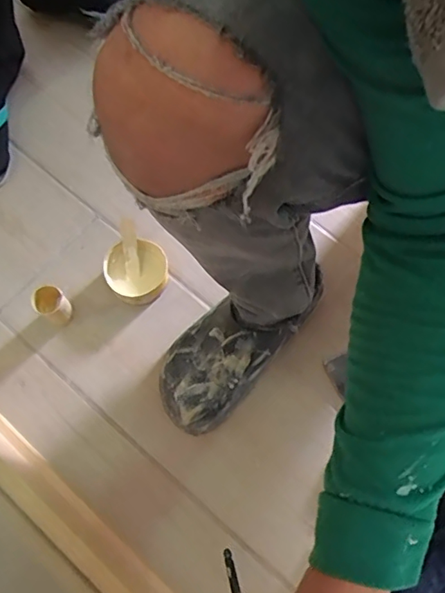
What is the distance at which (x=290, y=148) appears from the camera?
0.279m

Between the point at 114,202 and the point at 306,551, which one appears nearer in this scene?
the point at 306,551

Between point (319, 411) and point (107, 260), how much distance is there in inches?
13.68

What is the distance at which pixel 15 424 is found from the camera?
0.634 m

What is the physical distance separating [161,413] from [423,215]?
46.7 cm

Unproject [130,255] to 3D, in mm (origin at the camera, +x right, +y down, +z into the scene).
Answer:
(-126, -57, 696)

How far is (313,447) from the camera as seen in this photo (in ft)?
2.194

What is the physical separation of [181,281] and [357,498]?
1.525 feet

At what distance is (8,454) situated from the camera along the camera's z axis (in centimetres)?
61.1

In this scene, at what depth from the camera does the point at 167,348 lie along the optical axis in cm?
69.8

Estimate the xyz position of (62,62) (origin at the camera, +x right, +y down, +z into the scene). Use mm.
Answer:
(-279, -408, 888)

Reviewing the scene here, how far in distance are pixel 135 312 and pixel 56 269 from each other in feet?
0.403

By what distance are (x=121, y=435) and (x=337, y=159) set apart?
0.482 m

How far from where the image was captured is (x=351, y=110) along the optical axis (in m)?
0.286

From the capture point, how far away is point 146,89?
253mm

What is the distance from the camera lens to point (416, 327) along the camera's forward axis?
0.318 metres

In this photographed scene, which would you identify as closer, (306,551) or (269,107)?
(269,107)

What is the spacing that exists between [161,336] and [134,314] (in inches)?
2.06

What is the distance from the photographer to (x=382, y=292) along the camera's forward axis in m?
0.332

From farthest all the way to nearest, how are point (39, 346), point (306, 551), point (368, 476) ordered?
point (39, 346) → point (306, 551) → point (368, 476)

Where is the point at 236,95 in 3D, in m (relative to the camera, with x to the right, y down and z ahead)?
(0.007, -0.096, 0.243)

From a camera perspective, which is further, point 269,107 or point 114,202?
point 114,202

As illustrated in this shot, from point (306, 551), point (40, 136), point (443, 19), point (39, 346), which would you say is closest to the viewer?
point (443, 19)
